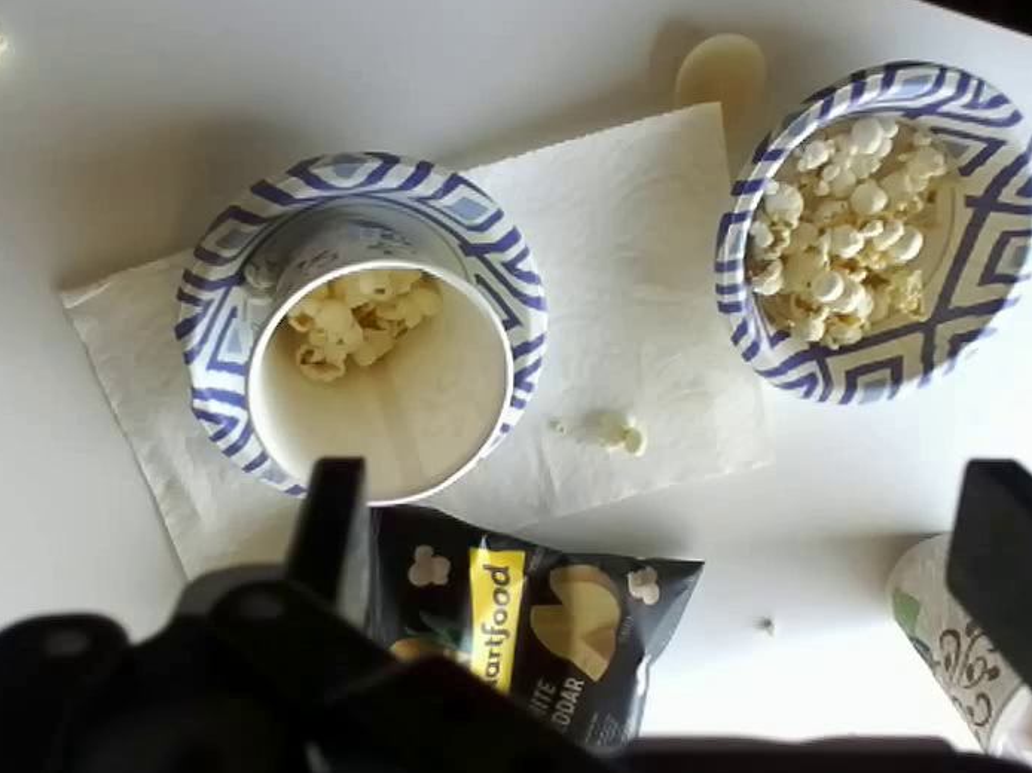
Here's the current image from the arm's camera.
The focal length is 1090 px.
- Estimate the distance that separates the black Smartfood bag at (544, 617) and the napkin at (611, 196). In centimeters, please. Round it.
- 20 centimeters
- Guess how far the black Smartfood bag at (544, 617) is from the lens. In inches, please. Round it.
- 20 inches
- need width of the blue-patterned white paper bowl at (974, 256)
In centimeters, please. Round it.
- 15 centimeters
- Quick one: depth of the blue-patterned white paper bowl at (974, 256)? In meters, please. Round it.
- 0.49 meters
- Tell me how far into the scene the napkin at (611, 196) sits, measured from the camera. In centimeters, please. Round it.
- 47 centimeters
